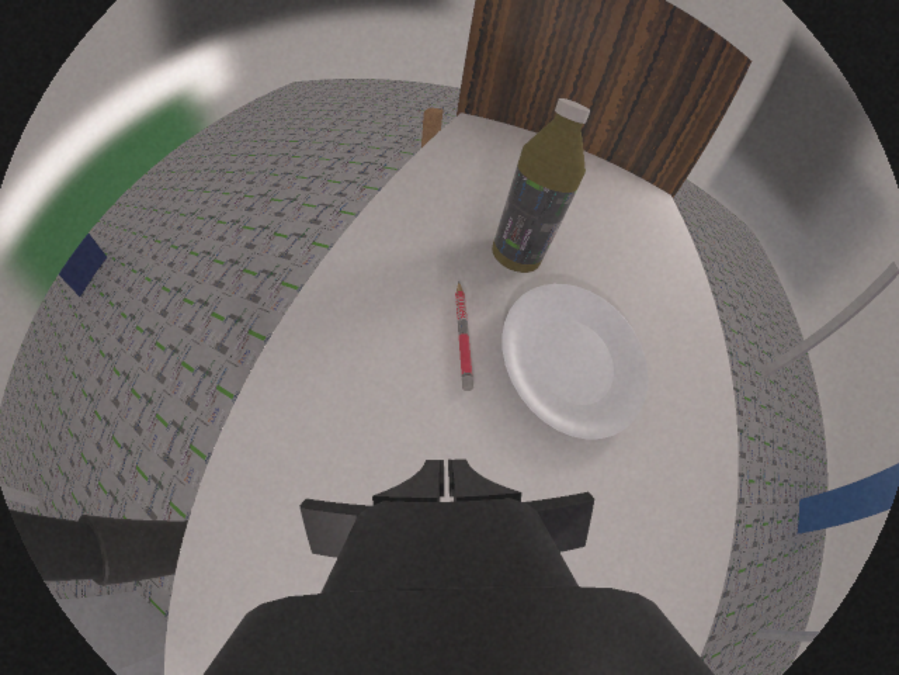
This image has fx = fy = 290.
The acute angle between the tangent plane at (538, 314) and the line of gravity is 65°.
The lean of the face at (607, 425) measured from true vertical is 65°.
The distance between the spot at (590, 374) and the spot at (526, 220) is 6.9 inches.
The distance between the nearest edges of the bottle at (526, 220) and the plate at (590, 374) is 1.4 inches.
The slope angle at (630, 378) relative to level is 26°.
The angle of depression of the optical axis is 60°.
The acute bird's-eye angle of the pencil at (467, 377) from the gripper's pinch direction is 89°.
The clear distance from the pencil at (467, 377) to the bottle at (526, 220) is 2.6 inches.
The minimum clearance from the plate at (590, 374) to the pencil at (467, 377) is 1.2 inches.
